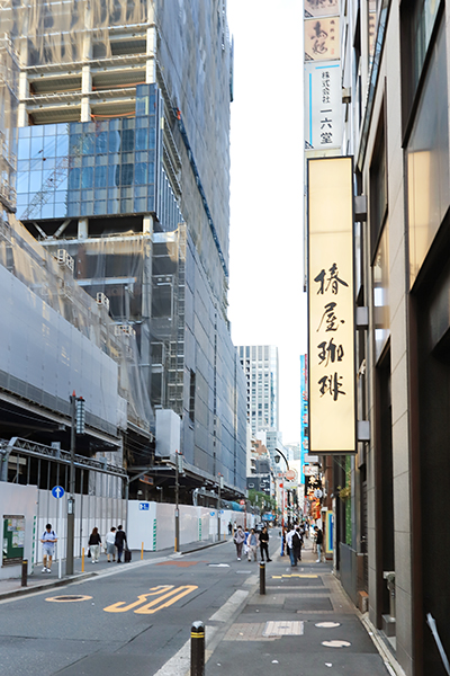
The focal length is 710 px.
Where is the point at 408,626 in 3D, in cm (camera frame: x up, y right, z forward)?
(-354, 226, 877)

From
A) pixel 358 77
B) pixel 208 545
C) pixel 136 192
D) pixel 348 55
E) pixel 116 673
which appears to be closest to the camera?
pixel 116 673

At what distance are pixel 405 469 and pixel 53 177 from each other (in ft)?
246

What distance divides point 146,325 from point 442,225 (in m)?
62.0

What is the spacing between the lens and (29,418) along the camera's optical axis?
114 ft

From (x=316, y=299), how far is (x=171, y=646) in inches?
292

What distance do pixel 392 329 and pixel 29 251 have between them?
3443 centimetres

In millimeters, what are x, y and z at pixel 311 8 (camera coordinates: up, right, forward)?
(17256, 4513, 37469)

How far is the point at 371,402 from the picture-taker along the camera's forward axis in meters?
13.9

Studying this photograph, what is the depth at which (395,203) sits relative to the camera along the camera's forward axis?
392 inches

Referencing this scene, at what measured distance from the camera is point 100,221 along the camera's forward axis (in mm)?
78375

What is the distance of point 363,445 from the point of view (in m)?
15.7

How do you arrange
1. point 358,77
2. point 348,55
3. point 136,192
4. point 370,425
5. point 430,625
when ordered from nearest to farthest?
point 430,625
point 370,425
point 358,77
point 348,55
point 136,192

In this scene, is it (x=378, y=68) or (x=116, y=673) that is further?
(x=378, y=68)

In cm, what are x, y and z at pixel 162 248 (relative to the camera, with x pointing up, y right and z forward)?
(913, -637, 7294)

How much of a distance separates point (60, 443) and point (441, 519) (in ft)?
114

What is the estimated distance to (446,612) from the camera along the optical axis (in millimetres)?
8289

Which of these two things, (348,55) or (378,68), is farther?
(348,55)

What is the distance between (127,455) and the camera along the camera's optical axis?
61.1 m

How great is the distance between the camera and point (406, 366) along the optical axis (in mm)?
8914

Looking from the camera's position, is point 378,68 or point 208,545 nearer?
point 378,68

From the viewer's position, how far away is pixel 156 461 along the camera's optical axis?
63594 mm

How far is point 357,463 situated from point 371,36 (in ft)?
32.6
